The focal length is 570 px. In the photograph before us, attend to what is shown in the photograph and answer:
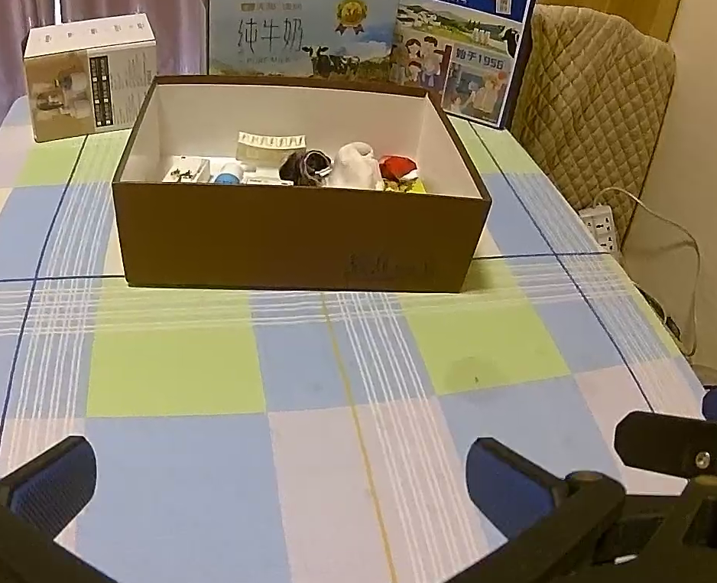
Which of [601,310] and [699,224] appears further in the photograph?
[699,224]

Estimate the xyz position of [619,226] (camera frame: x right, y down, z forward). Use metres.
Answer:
(0.612, -0.150, 1.225)

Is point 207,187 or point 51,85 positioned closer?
point 207,187

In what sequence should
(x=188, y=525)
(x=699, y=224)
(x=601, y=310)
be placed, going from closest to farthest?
(x=188, y=525)
(x=601, y=310)
(x=699, y=224)

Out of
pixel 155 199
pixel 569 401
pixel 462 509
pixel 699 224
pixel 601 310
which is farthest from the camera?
pixel 699 224

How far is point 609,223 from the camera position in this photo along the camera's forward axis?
1134 mm

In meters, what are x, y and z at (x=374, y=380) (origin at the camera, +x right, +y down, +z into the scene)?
(0.015, 0.077, 0.490)

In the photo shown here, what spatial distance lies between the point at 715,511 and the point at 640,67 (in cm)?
115.9

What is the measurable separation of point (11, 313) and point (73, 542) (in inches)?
9.94

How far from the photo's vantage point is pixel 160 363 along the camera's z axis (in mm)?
468

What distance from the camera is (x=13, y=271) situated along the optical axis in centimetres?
51.5

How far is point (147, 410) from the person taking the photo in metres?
0.43

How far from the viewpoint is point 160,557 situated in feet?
1.12

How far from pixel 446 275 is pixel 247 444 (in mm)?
266

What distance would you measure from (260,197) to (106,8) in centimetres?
138.7

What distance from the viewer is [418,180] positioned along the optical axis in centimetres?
69.0

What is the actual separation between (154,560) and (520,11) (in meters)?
0.83

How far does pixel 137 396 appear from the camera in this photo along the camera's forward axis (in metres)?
0.44

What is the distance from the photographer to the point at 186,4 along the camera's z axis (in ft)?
4.98

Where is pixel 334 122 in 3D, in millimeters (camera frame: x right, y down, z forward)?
(-27, -214, 701)

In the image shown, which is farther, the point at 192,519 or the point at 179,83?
the point at 179,83

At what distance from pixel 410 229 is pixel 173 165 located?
341 millimetres

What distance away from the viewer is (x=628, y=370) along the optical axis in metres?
0.54
